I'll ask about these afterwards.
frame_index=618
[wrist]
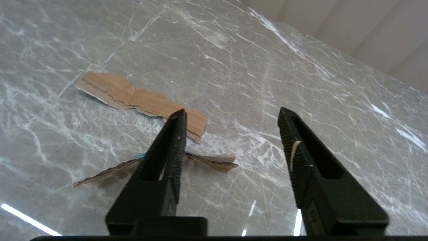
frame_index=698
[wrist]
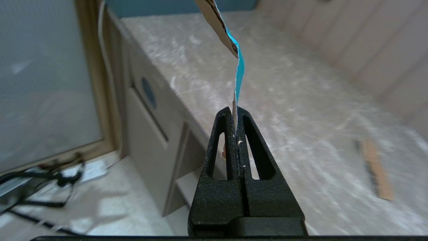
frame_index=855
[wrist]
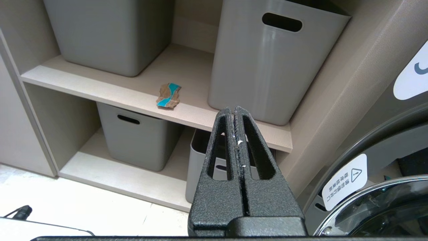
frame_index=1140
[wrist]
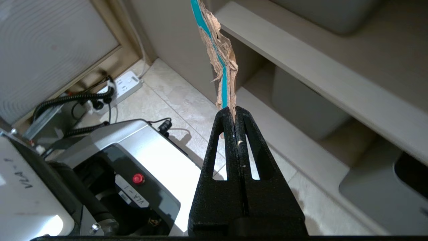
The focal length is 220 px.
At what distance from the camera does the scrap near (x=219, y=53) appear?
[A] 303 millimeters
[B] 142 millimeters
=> [B] 142 millimeters
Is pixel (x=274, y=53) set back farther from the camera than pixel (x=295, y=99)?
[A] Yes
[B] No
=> [B] No
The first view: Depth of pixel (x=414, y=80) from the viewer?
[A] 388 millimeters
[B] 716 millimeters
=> [A] 388 millimeters
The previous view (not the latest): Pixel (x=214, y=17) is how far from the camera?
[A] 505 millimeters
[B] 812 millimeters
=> [B] 812 millimeters
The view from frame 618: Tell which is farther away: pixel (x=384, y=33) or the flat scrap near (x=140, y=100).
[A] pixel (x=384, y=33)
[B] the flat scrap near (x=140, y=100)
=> [A] pixel (x=384, y=33)
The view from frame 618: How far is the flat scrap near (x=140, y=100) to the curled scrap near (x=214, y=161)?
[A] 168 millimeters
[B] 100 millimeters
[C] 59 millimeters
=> [B] 100 millimeters
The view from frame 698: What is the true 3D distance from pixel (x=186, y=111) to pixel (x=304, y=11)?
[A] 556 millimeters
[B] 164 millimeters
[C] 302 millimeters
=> [A] 556 millimeters
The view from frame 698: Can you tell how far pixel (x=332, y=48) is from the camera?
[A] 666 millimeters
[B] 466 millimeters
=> [A] 666 millimeters
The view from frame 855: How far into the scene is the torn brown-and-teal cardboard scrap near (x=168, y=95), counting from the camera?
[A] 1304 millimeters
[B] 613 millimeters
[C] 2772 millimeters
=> [B] 613 millimeters
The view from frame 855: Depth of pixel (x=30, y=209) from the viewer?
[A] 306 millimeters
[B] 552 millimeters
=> [B] 552 millimeters
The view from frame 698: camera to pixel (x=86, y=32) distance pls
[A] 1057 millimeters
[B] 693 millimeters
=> [B] 693 millimeters
